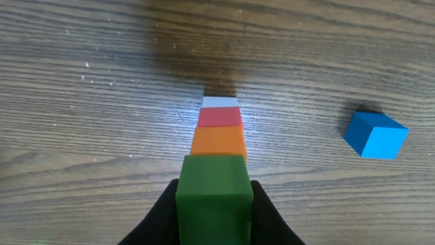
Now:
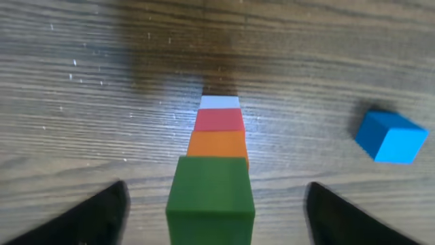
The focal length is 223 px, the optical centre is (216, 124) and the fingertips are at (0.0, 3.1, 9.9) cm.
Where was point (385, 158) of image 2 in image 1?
[370, 153]
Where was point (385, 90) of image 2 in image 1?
[371, 92]
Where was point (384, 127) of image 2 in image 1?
[369, 125]
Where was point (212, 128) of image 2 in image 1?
[213, 125]
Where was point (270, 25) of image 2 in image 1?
[266, 32]
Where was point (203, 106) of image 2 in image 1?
[205, 105]
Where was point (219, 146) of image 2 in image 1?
[220, 140]
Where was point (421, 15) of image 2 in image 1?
[401, 24]
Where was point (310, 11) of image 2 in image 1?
[301, 21]
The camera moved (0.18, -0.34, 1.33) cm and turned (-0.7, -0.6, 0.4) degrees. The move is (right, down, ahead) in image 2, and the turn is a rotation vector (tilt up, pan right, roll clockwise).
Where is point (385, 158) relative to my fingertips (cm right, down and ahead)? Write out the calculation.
Match in image 1: (370, 153)
Lens distortion: small
Corrected for the turn = (370, 153) rotated by (0.7, 0.6, -0.4) degrees = (373, 149)
Shift in x = 373 − 385 = -12 px
Pixels from centre = 373 − 216 = 157 px
Depth = (focal length × move right − pixels from centre × move ahead) / shift = (223 × 0.18 − 157 × 1.33) / (-12) = (40.14 − 208.81) / (-12) = -168.67 / (-12) = 14.1 cm
Right of the camera = (x − centre x) × depth / focal length = (385 − 216) × 14.1 / 223 = 10.7 cm
Down from the camera = (y − centre y) × depth / focal length = (158 − 124) × 14.1 / 223 = 2.1 cm
Offset = (right, down, depth) − fingertips = (10.7, 2.1, 14.1) − (0.0, 3.1, 9.9) = (10.7, -1.0, 4.2) cm
Between the fingers? no
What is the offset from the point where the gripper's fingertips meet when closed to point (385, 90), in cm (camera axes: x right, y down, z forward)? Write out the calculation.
Match in image 1: (371, 92)
Lens distortion: small, but the shift is too small to rely on once the turn is undone
Estimated depth ≈ 15.4 cm
Right of the camera = (x − centre x) × depth / focal length = (385 − 216) × 15.4 / 223 = 11.7 cm
Down from the camera = (y − centre y) × depth / focal length = (90 − 124) × 15.4 / 223 = -2.3 cm
Offset = (right, down, depth) − fingertips = (11.7, -2.3, 15.4) − (0.0, 3.1, 9.9) = (11.7, -5.4, 5.5) cm
Between the fingers? no
